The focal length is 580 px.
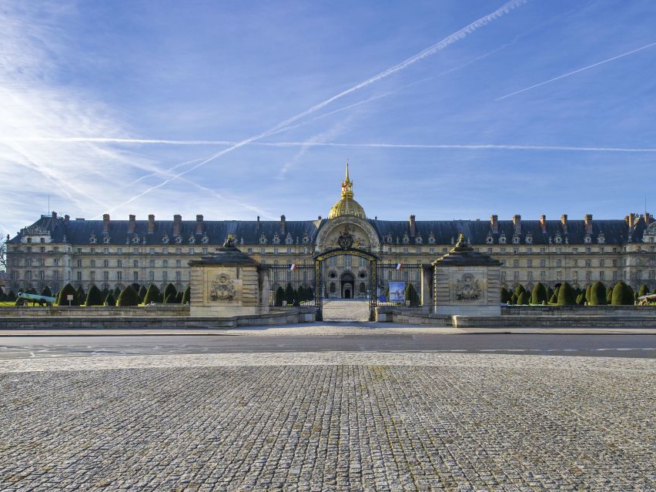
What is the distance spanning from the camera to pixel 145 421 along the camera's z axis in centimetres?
647

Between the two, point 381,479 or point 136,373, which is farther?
point 136,373

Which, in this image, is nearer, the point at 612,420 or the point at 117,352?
the point at 612,420

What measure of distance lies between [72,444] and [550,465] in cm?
445

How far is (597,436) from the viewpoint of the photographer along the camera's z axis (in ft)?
19.1

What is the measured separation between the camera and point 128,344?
15.4 meters

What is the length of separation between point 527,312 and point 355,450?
25597 millimetres

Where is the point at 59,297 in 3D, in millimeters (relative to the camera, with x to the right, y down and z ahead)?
(-18852, 3636, 40853)

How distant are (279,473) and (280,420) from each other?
1.70 m

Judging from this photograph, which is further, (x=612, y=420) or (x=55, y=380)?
(x=55, y=380)

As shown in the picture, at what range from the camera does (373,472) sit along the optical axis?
15.9 ft

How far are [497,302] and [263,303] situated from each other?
10.5 metres

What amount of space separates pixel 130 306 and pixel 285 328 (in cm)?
1239

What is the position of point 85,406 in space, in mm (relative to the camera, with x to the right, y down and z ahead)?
(-3032, 2008, 7274)

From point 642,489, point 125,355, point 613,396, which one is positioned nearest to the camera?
point 642,489

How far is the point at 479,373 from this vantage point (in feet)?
32.3

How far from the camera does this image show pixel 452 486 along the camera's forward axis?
4507 mm

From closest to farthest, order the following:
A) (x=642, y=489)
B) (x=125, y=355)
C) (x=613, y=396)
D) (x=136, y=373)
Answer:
(x=642, y=489)
(x=613, y=396)
(x=136, y=373)
(x=125, y=355)

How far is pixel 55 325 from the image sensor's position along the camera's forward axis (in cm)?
2116

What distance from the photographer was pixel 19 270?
8088 centimetres

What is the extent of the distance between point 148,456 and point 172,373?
15.7 ft

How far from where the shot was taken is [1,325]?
21167 millimetres

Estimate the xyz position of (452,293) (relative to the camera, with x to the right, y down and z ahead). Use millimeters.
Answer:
(5310, 2043, 24437)
